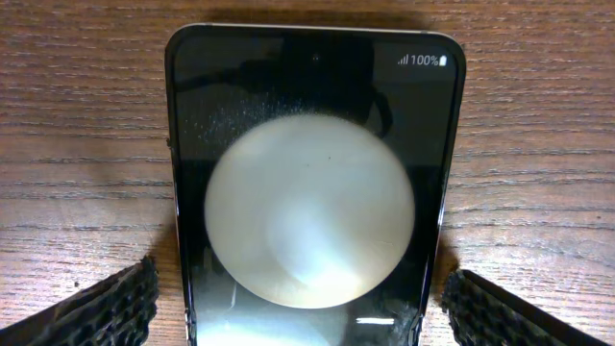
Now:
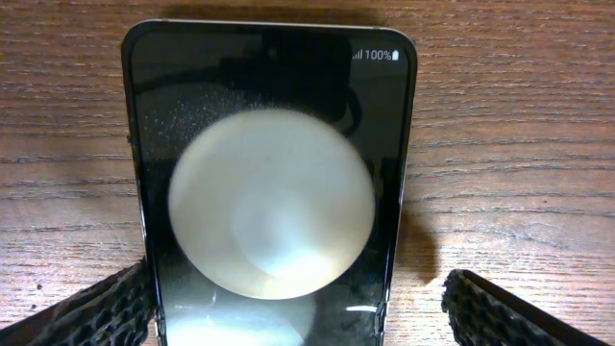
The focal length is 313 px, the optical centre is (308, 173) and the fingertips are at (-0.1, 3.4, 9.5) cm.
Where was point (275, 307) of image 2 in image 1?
[306, 316]
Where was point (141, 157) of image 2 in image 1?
[180, 160]
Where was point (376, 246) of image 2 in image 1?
[413, 258]
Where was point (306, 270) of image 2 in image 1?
[338, 280]
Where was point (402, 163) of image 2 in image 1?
[445, 173]
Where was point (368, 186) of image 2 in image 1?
[408, 195]
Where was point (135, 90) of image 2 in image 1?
[177, 94]
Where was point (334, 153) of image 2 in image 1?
[374, 161]
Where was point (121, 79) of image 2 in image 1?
[163, 82]
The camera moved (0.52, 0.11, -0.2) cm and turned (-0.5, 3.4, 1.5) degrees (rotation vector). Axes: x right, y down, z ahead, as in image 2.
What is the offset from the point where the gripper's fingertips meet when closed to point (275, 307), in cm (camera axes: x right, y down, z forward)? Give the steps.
In image 1: (306, 316)
Lens distortion: small
Without the rotation = (306, 316) rotated by (0.5, -3.4, -1.5) degrees = (291, 313)
Shift in x = 291 − 275 = 16 px
Pixels from centre = 291 − 308 = -17 px
Depth = (focal length × move right − pixels from centre × move ahead) ÷ shift = (313 × 0.52 − (-17) × (-0.2)) ÷ 16 = (162.76 − 3.4) ÷ 16 = 159.36 ÷ 16 = 10.0 cm
Right of the camera = (x − centre x) × depth ÷ focal length = (275 − 308) × 10.0 ÷ 313 = -1.1 cm
Down from the camera = (y − centre y) × depth ÷ focal length = (307 − 173) × 10.0 ÷ 313 = 4.3 cm
Offset = (right, down, depth) − fingertips = (-1.1, 4.3, 10.0) − (-0.1, 3.4, 9.5) = (-1.0, 0.9, 0.5) cm
Is that point where the fingertips would close? maybe
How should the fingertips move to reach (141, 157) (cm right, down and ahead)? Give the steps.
In image 1: (180, 160)
Lens distortion: small
Without the rotation = (180, 160) rotated by (0.5, -3.4, -1.5) degrees = (157, 161)
Shift in x = 157 − 141 = 16 px
Pixels from centre = 157 − 308 = -151 px
Depth = (focal length × move right − pixels from centre × move ahead) ÷ shift = (313 × 0.52 − (-151) × (-0.2)) ÷ 16 = (162.76 − 30.2) ÷ 16 = 132.56 ÷ 16 = 8.3 cm
Right of the camera = (x − centre x) × depth ÷ focal length = (141 − 308) × 8.3 ÷ 313 = -4.4 cm
Down from the camera = (y − centre y) × depth ÷ focal length = (157 − 173) × 8.3 ÷ 313 = -0.4 cm
Offset = (right, down, depth) − fingertips = (-4.4, -0.4, 8.3) − (-0.1, 3.4, 9.5) = (-4.3, -3.8, -1.2) cm
Is that point where the fingertips would close? no
